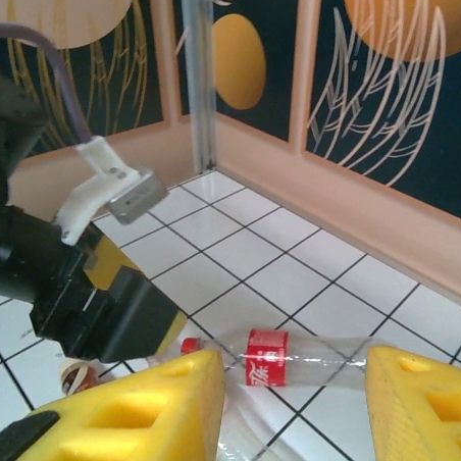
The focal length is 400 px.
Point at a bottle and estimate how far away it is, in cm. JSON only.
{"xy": [263, 358], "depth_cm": 44.9}
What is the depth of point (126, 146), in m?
0.802
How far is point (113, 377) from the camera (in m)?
0.475
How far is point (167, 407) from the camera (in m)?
0.066
